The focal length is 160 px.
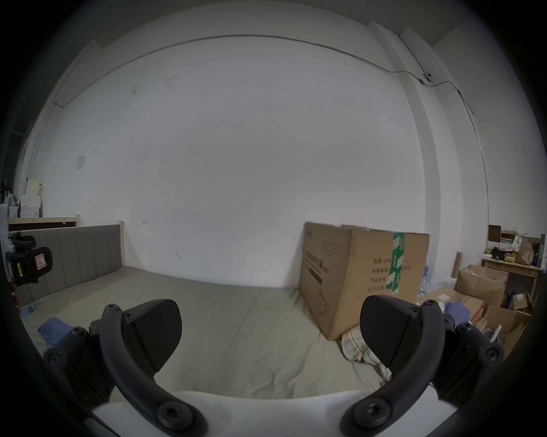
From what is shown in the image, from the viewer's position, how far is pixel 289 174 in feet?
3.71

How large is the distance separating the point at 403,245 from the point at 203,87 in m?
1.83

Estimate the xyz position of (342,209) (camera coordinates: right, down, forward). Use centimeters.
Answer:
(53.2, -7.1, 117.7)

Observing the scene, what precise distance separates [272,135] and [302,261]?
3.131 ft

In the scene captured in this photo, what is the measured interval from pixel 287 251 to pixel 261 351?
73.6 centimetres

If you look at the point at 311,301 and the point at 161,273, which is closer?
the point at 311,301

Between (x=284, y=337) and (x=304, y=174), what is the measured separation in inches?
40.40

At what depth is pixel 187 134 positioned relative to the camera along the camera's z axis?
1.05 meters

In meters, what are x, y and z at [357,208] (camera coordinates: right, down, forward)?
(0.669, -0.087, 1.189)

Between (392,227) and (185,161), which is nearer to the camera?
(185,161)

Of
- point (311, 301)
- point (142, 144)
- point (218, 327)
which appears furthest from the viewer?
point (142, 144)

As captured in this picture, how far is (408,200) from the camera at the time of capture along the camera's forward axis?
1.25 metres

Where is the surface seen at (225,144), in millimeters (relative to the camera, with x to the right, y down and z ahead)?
(-354, -554, 1083)

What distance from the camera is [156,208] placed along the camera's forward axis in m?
1.04

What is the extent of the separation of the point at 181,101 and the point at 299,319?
6.102 feet

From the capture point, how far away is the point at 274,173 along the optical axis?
112.1cm

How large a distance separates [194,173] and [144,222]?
1.890 ft

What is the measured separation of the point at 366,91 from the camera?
3.848ft

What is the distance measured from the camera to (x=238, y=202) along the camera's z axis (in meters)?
1.10

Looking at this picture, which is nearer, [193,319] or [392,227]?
[193,319]

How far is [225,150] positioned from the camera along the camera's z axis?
108.4 centimetres

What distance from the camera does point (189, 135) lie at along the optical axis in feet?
3.46

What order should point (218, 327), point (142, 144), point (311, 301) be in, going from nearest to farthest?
point (218, 327), point (311, 301), point (142, 144)
